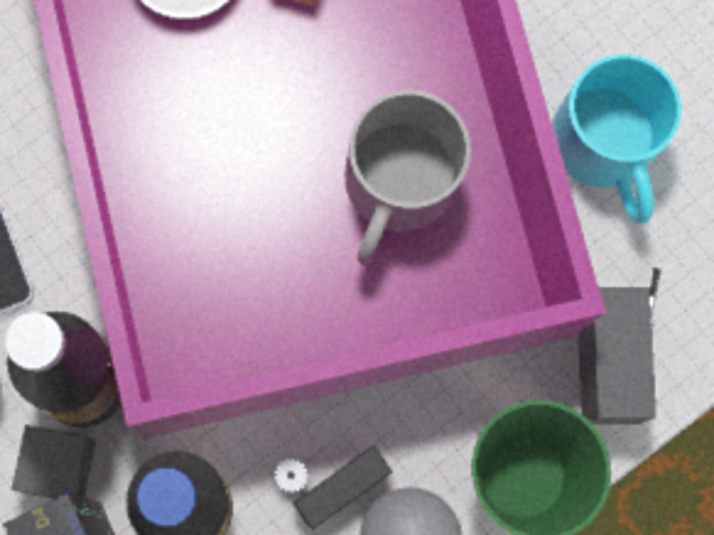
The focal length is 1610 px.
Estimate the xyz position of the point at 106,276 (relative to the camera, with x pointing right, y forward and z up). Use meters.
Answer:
(-0.155, 0.987, -0.005)

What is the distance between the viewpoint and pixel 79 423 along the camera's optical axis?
3.456 ft

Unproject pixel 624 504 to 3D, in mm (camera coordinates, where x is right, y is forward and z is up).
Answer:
(304, 1878, -270)

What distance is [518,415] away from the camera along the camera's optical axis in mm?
1047

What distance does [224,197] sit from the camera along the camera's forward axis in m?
1.118

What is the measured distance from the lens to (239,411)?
3.454 ft

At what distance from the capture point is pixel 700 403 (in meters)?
1.113

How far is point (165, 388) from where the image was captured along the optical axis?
3.587ft

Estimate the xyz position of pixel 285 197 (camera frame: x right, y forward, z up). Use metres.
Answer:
(-0.050, 1.121, 0.049)

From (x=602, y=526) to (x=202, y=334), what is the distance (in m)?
0.897

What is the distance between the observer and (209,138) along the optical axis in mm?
1125

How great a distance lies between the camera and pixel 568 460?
3.555 feet

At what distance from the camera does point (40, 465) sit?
104.0 cm
